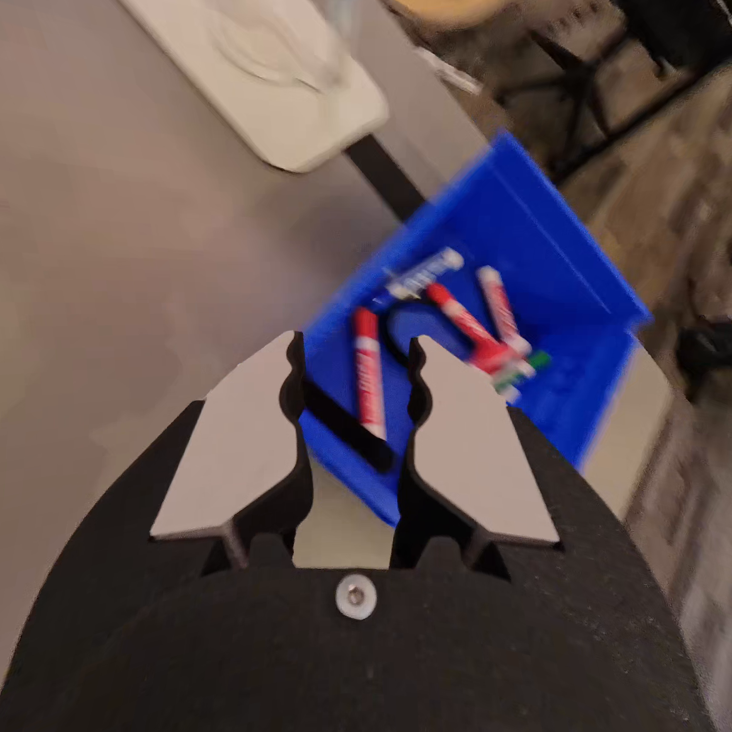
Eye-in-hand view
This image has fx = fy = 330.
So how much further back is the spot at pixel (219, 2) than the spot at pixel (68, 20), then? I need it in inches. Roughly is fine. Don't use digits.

Two inches

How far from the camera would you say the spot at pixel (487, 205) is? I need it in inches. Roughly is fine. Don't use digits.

Thirteen inches

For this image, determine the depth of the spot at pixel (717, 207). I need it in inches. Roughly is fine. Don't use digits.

Eighty-eight inches

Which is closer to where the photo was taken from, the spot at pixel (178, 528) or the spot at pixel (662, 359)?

The spot at pixel (178, 528)

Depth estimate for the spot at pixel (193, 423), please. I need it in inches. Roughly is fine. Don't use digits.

Three inches

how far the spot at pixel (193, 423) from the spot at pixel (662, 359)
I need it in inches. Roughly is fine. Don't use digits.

Eighty-nine inches

